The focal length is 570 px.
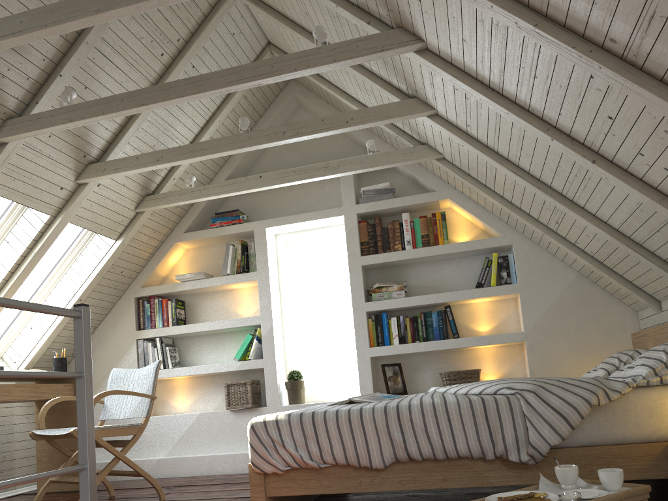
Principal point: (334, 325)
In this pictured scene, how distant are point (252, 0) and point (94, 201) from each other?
5.03ft

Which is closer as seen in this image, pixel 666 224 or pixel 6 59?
pixel 666 224

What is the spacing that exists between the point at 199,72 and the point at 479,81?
2.00 meters

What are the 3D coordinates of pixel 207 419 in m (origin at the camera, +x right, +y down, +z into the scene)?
(-0.94, 0.70, 4.26)

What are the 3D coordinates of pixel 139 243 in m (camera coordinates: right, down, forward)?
(-1.44, -0.60, 4.25)

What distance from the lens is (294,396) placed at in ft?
13.6

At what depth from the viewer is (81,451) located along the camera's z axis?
5.12 ft

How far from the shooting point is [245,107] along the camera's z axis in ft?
13.6

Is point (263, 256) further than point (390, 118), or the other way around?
point (263, 256)

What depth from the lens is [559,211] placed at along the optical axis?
297 cm

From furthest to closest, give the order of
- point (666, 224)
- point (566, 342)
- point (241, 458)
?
1. point (241, 458)
2. point (566, 342)
3. point (666, 224)

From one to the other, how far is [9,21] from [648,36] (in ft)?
6.85

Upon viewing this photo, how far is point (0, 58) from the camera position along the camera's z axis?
2.57m

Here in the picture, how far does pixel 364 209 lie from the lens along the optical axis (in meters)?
4.11

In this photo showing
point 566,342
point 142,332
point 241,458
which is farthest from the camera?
point 142,332

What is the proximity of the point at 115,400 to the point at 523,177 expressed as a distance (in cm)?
264

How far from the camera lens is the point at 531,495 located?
1.51m

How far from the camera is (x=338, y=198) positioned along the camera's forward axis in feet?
14.4

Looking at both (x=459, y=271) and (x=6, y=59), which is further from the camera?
(x=459, y=271)

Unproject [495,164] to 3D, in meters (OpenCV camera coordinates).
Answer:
(0.81, -0.80, 2.88)

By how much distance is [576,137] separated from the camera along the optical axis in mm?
2156

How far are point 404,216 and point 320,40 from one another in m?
1.77

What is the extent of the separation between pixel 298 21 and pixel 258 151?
1.46 metres
